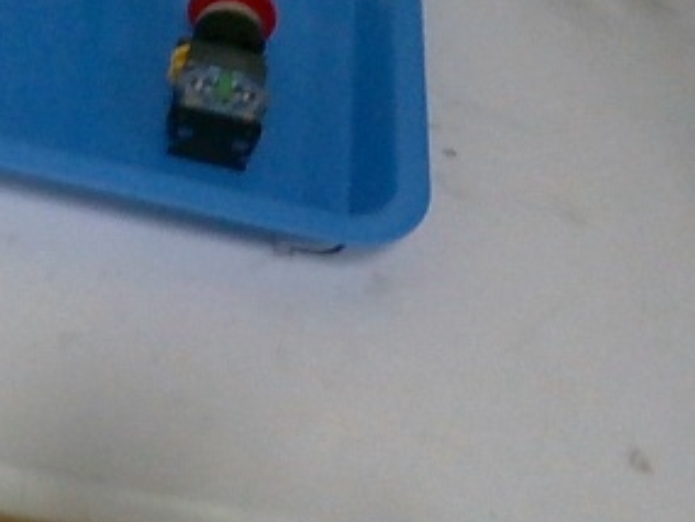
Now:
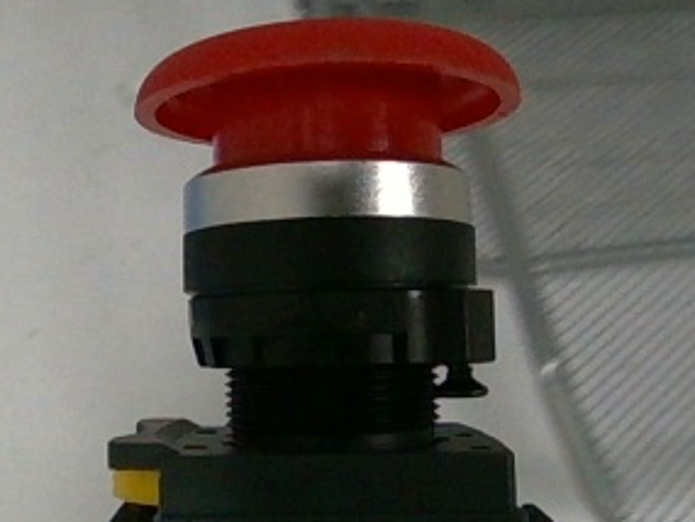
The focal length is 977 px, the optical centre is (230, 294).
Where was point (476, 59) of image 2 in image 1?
moved
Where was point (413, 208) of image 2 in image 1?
moved
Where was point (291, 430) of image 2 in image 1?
moved
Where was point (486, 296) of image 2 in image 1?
moved
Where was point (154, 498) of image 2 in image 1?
on the gripper
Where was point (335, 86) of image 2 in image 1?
moved
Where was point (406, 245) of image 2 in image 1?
moved
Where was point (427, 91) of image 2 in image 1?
moved
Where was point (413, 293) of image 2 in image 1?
moved
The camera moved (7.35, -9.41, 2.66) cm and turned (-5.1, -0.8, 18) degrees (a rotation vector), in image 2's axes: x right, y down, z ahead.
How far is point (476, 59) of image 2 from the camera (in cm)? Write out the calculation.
Same point in image 1: it moved, so can't triangulate
Depth ≈ 8.0 cm
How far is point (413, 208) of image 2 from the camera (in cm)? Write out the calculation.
Same point in image 1: it moved, so can't triangulate
Depth ≈ 8.0 cm
